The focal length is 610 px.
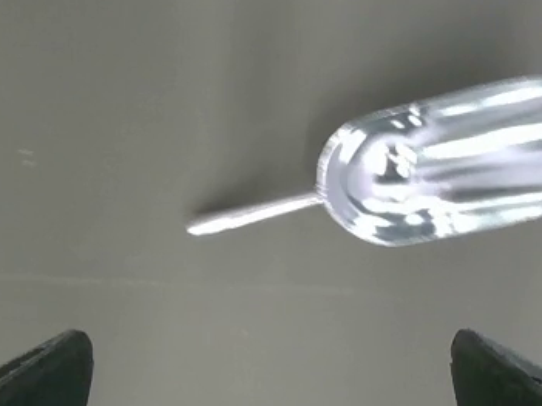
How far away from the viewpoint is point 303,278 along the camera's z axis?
303 mm

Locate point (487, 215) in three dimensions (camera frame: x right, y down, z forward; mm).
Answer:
(101, 6, 281)

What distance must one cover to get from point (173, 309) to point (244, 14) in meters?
0.14

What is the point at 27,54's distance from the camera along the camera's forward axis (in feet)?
0.91

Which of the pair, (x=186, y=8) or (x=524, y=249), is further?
(x=524, y=249)

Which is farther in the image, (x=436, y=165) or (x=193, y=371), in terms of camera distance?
(x=193, y=371)

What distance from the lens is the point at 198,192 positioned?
292mm

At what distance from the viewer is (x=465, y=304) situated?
0.31 meters

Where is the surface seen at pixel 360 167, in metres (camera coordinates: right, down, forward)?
(0.040, -0.015, 0.270)

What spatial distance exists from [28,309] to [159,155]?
3.98 inches

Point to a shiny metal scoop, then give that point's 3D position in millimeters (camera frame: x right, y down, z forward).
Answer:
(464, 162), at (87, -18, 273)

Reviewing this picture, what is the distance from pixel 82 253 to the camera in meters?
0.29

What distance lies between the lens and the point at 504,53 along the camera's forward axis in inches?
11.38

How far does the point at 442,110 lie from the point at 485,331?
12.3 centimetres

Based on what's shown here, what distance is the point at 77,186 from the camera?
28.8 cm

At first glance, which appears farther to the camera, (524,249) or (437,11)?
(524,249)

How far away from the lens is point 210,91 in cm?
28.4

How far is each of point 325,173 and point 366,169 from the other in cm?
1.9
